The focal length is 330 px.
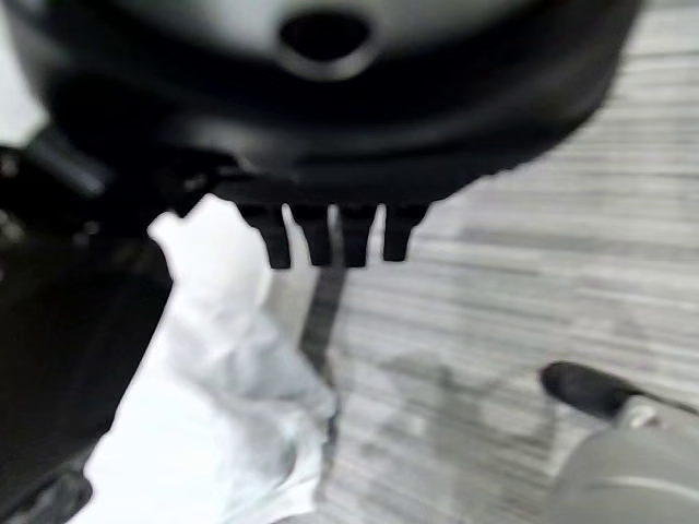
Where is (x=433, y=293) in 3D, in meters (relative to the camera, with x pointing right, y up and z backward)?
(0.161, -0.038, -0.626)

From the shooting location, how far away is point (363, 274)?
2.315 ft

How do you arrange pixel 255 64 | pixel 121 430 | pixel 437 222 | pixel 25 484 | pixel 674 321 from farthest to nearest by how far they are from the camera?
1. pixel 437 222
2. pixel 674 321
3. pixel 121 430
4. pixel 25 484
5. pixel 255 64

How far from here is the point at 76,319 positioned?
0.189 ft

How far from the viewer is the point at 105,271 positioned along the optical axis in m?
0.058

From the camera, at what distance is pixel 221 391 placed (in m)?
0.325

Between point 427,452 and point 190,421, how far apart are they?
41.0cm

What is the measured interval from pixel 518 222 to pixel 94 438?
0.645 meters

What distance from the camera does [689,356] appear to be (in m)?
0.447

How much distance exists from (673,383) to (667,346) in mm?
51

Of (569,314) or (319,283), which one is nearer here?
(569,314)

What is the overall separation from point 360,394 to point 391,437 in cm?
9.1

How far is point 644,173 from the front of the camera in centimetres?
52.9

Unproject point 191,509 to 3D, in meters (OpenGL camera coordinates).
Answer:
(-0.148, -0.223, -0.311)

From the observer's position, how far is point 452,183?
6.9 cm

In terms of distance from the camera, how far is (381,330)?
2.137 ft

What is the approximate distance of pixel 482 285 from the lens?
1.936 ft

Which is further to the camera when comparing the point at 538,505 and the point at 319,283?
the point at 319,283

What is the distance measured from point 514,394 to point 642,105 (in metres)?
0.535

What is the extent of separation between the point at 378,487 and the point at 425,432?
128 millimetres

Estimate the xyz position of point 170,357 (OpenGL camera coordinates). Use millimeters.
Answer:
(-167, -79, -310)

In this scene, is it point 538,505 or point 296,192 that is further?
point 538,505

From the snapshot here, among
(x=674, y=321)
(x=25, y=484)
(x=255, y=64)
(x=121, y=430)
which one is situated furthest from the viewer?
(x=674, y=321)
